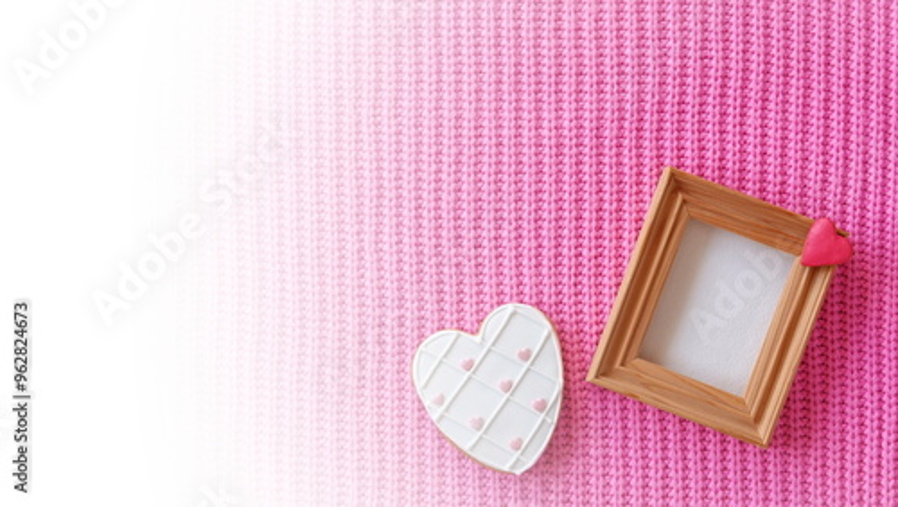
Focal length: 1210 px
In reality, the white heart cookie near (494, 387) is 7 centimeters wide.
The camera is separated from the white heart cookie near (494, 387) by 52 centimeters.
